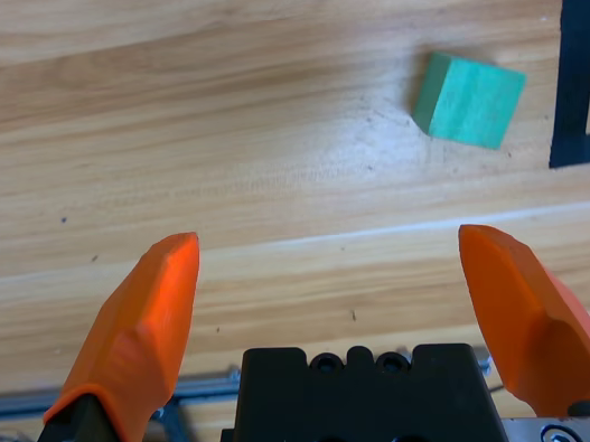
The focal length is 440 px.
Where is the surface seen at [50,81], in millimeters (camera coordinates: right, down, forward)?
(-147, -84, 265)

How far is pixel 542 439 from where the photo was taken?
6.8cm

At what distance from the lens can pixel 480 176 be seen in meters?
0.28

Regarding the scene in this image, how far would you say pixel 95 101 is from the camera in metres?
0.27

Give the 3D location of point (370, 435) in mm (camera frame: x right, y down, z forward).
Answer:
(11, 32, 65)

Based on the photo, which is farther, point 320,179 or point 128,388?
point 320,179

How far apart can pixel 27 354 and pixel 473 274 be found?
0.37 metres

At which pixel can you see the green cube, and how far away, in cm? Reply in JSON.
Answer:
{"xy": [468, 99], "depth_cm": 22.1}

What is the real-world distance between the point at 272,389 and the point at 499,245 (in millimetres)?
76

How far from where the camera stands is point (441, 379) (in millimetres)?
73

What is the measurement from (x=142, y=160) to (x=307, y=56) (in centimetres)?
12.3

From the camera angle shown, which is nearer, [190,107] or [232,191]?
[190,107]

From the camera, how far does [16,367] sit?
1.201 ft

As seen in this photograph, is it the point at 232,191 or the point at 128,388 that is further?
the point at 232,191

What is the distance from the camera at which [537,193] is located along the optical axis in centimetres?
28.4

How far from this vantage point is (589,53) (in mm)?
247

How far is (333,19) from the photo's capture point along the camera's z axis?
0.24 metres

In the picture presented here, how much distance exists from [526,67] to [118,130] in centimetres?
24.9
